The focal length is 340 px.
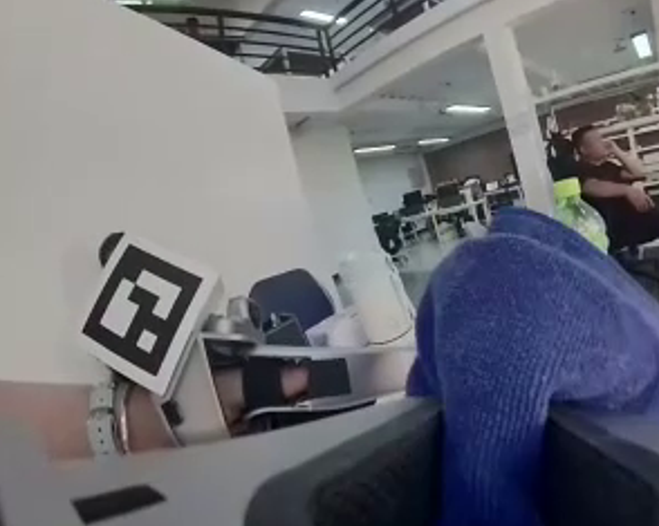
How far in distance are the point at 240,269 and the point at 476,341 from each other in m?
2.134

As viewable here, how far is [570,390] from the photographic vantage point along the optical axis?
84 mm

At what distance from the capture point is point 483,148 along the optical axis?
22.128ft

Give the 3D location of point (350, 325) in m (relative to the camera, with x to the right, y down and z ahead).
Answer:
(0.037, 0.119, 0.662)

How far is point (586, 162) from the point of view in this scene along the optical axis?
5.210ft

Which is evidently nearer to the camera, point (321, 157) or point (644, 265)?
point (644, 265)

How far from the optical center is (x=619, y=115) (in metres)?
1.899

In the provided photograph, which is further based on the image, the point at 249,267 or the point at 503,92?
the point at 503,92

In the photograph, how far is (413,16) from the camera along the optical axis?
3.501m

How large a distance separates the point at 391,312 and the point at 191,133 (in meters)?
1.894

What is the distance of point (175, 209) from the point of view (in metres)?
1.974

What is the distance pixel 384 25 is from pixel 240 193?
3.119 m

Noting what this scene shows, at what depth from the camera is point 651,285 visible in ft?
4.839

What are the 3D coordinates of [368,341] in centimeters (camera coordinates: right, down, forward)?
(7.1, 15.4, 67.8)

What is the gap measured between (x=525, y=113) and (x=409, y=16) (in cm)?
217.7

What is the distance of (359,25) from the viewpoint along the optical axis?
4.342m

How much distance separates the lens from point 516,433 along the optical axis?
0.092 metres

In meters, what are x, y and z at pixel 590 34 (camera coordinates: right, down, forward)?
(2.787, -2.794, 2.622)

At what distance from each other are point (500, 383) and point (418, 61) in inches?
150.28

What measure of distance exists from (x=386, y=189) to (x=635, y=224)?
242.67 inches

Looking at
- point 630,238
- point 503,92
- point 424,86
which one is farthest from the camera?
point 424,86

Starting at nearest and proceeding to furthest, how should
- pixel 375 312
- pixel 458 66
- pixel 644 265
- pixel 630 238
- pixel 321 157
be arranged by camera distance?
1. pixel 375 312
2. pixel 630 238
3. pixel 644 265
4. pixel 458 66
5. pixel 321 157

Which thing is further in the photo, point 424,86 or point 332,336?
point 424,86
